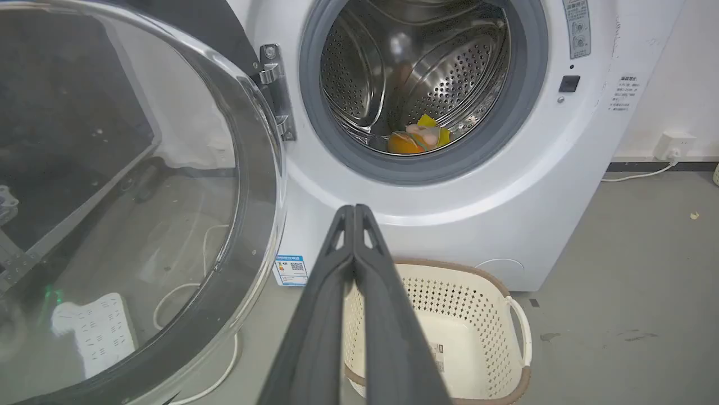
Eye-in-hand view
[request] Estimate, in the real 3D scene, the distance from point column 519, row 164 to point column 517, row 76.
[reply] ~0.141 meters
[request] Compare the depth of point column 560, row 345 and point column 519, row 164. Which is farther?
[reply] point column 560, row 345
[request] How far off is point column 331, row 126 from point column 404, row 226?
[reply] ~0.233 meters
